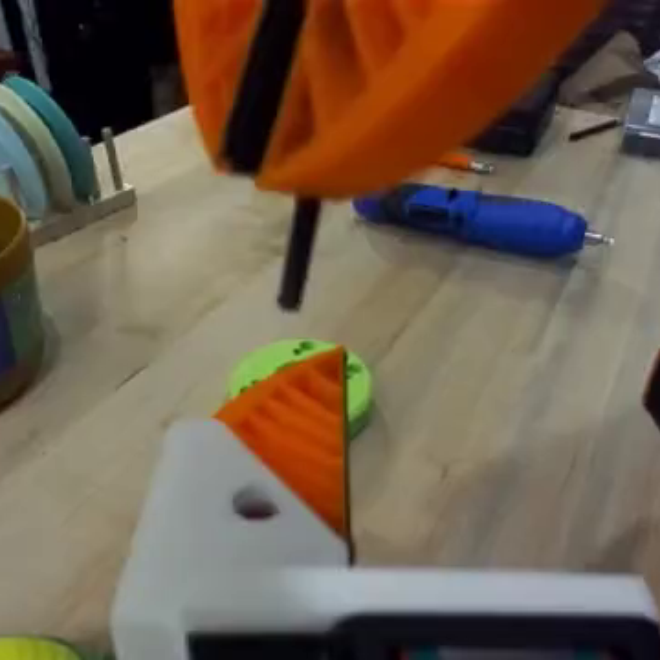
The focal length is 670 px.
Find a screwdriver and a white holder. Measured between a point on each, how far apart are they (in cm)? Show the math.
Screwdriver: at (519, 226), depth ≈ 56.7 cm
White holder: at (59, 222), depth ≈ 59.2 cm
Gap across the image ≈ 40.2 cm
Depth gap = 59.2 − 56.7 = 2.5 cm
Distance = √(gap across the image² + depth gap²) = √(40.2² + 2.5²) = 40.3 cm
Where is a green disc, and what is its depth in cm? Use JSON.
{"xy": [263, 356], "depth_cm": 43.2}
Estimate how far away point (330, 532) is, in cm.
12.8
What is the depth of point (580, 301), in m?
0.528
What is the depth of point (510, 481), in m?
0.377
